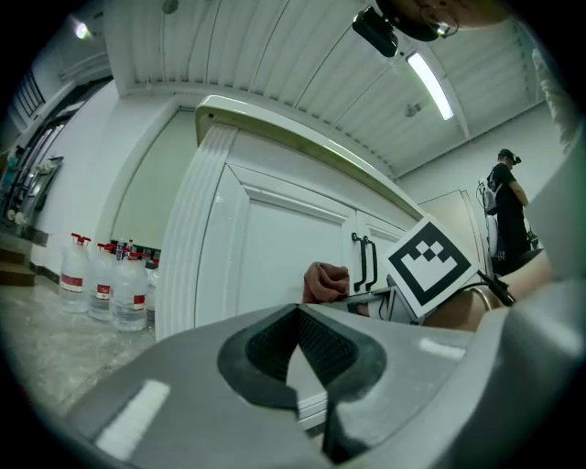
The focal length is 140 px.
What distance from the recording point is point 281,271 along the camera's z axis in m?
0.200

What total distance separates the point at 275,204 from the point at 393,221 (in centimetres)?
40.1

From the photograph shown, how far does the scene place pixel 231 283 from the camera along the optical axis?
0.161 meters

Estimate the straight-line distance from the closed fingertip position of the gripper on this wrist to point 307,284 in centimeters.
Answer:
8.4

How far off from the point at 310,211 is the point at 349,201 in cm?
11.8

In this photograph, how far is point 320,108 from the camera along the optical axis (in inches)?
66.59

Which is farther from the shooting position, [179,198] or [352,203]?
[352,203]

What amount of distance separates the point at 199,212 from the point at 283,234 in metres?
0.125

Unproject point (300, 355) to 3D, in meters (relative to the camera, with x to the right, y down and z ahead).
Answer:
(0.011, 0.188, 0.174)

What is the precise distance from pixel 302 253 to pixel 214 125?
281 mm

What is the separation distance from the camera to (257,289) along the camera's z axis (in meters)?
0.178

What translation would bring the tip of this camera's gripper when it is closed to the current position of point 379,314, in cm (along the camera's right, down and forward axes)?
(8.0, 2.9, 0.7)

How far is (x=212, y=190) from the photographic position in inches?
6.84

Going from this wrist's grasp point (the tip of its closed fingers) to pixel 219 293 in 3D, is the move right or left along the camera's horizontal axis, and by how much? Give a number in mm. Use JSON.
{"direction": "left", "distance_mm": 100}

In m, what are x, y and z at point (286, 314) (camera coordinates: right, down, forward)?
(-0.006, 0.059, 0.093)

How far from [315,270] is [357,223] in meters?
0.184

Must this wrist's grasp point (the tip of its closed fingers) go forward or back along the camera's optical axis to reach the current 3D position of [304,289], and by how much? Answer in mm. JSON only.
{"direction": "forward", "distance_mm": 86}

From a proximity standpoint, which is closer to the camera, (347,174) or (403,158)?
(347,174)

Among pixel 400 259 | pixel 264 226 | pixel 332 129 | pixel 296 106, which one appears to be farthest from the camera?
pixel 332 129

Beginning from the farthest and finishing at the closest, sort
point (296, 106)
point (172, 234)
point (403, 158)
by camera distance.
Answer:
point (403, 158) → point (296, 106) → point (172, 234)

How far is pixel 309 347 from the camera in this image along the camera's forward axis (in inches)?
3.34

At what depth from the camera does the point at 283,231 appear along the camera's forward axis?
0.713 ft

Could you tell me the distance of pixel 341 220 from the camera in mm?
281

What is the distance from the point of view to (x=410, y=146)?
6.401ft

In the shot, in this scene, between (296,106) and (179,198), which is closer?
(179,198)

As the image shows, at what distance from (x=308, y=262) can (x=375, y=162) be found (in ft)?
10.313

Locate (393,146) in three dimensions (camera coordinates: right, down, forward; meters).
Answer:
(1.962, -1.753, 2.095)
